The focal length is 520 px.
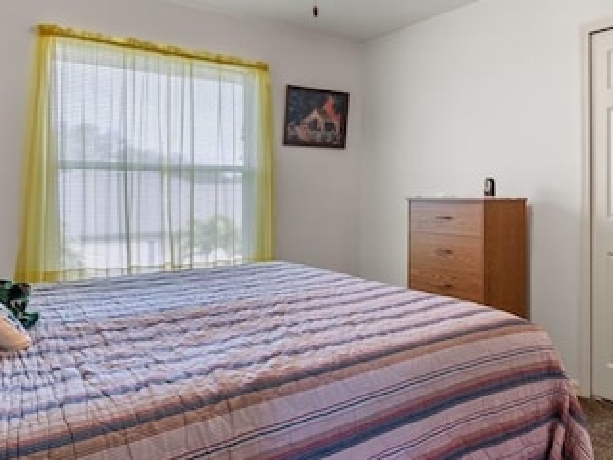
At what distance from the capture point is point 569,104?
2.80 meters

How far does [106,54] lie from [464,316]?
293cm

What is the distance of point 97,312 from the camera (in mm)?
2155

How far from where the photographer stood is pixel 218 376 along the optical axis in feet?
4.40

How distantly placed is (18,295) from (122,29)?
220 cm

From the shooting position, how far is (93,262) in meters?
3.58

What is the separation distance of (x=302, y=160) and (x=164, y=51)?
127 cm

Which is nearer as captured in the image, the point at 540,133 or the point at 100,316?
the point at 100,316

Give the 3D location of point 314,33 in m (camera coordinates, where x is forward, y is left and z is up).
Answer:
(4.28, -0.10, 1.60)

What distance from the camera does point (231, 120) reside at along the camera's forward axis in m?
3.99

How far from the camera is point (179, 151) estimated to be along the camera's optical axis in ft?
12.5

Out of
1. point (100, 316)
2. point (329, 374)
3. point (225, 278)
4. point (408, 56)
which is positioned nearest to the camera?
point (329, 374)

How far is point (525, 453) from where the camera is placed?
1.50m

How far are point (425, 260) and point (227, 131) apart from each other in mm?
1749

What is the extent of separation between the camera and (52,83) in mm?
3458

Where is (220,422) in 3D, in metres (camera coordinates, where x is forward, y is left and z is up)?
(1.18, 0.17, -0.41)

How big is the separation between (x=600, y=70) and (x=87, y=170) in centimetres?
314

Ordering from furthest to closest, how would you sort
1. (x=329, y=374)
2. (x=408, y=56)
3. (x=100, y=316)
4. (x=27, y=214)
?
(x=408, y=56), (x=27, y=214), (x=100, y=316), (x=329, y=374)

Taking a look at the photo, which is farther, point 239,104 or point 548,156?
point 239,104

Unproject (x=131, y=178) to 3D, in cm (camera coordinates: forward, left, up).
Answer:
(367, 108, 34)

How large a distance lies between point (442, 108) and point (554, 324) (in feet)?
5.76

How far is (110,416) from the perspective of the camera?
1170 millimetres
